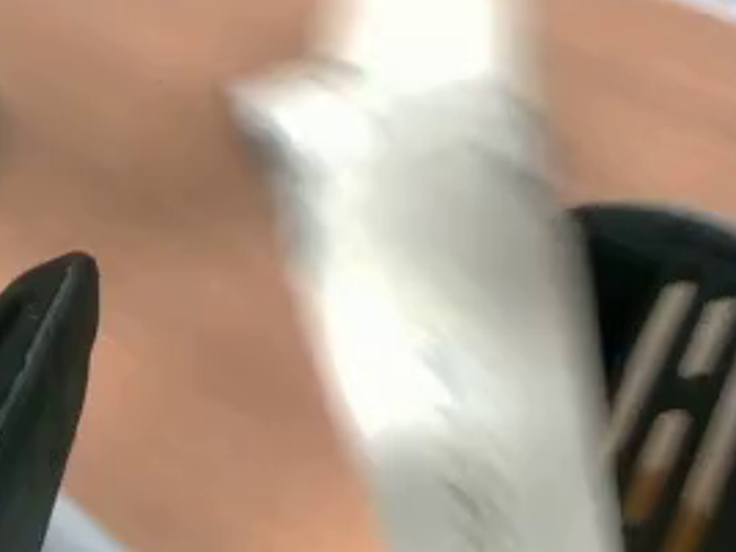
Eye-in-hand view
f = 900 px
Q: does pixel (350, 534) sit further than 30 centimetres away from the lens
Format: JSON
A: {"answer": true}
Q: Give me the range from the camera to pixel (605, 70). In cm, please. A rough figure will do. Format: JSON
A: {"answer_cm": 69}
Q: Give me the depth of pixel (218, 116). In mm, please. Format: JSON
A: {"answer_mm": 678}
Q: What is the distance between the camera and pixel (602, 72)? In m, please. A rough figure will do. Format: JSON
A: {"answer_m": 0.69}
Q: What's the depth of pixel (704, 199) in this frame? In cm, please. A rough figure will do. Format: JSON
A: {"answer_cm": 59}
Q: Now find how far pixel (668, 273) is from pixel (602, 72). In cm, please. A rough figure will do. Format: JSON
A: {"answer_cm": 44}
